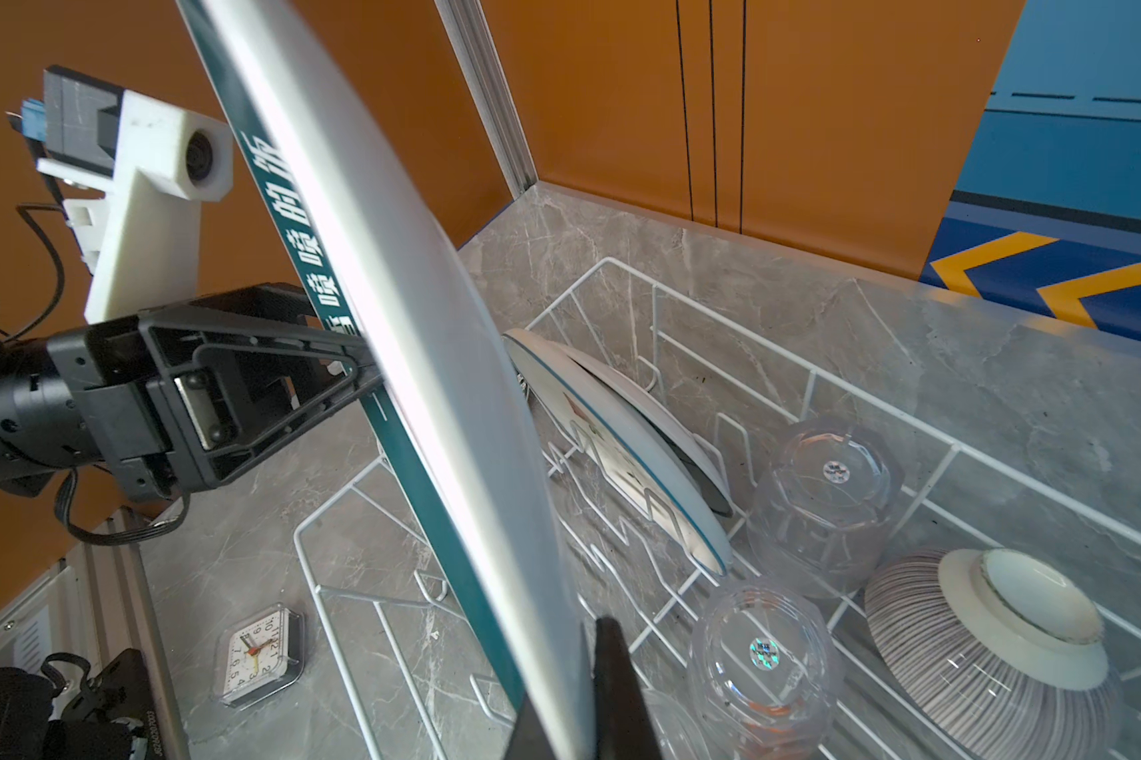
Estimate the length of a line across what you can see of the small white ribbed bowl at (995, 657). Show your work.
True size ≈ 9.7 cm
Edge pixels: (942, 731), (1057, 571)
Size in pixels = sqrt((1057 - 942)^2 + (731 - 571)^2) = 197 px
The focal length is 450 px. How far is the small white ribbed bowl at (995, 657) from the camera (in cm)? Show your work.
Depth = focal length * true size / size in pixels = 450 * 9.7 / 197 = 22.2 cm
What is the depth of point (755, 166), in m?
0.509
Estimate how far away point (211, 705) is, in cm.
39.3
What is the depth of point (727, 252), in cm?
54.2
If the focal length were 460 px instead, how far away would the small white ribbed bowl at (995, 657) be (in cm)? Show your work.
Depth = focal length * true size / size in pixels = 460 * 9.7 / 197 = 22.6 cm
